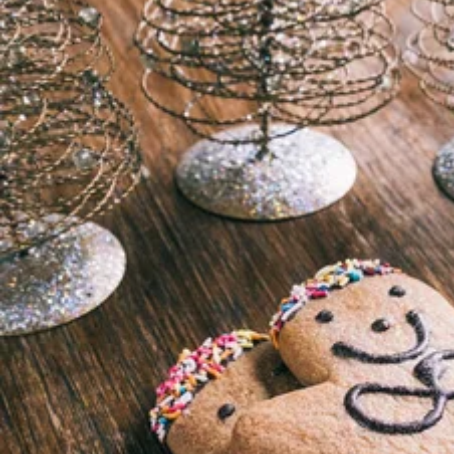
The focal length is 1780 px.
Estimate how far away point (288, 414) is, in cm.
42.2
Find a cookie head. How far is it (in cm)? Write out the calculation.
Position in the image: (354, 318)
Opposite edges: (274, 340), (440, 296)
Size in the image = sqrt((440 - 274)**2 + (340 - 296)**2) = 172 px
True size ~ 4.4 cm
Distance from the camera = focal length * true size / size in the image = 1780 * 4.4 / 172 = 45.5 cm
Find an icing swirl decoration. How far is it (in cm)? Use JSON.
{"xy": [422, 374], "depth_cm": 43.5}
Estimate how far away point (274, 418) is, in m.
0.421
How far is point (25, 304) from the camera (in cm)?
50.3
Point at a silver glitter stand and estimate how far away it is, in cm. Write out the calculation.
Position in the image: (266, 177)
Opposite edges: (177, 177), (356, 169)
Size in the image = sqrt((356 - 177)**2 + (177 - 169)**2) = 179 px
True size ~ 5.7 cm
Distance from the camera = focal length * true size / size in the image = 1780 * 5.7 / 179 = 56.7 cm
